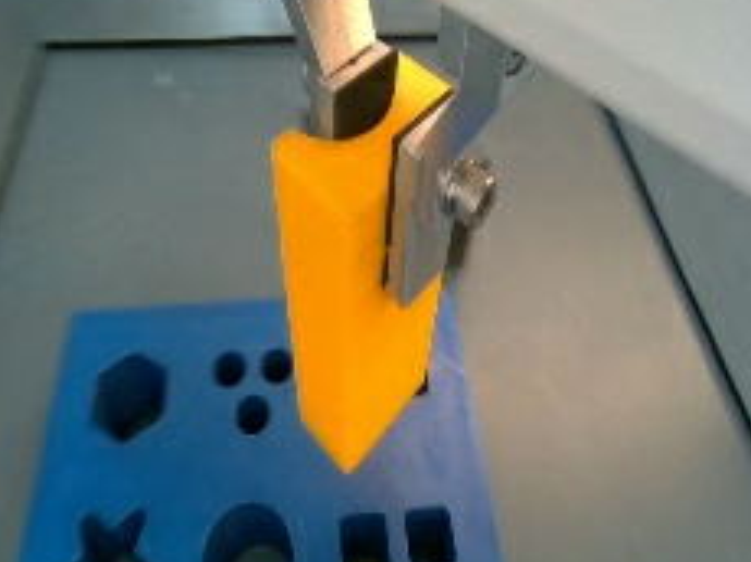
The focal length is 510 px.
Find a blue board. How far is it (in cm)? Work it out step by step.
Position in the image: (177, 446)
Endpoints: (27, 530), (494, 530)
Span in the image = 494 − 27 = 467 px
Physical span ≈ 22.7 cm
Distance from the camera = focal length × physical span / span in the image = 510 × 22.7 / 467 = 24.8 cm
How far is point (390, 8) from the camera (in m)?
0.52
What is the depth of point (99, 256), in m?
0.39
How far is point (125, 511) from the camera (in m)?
0.25
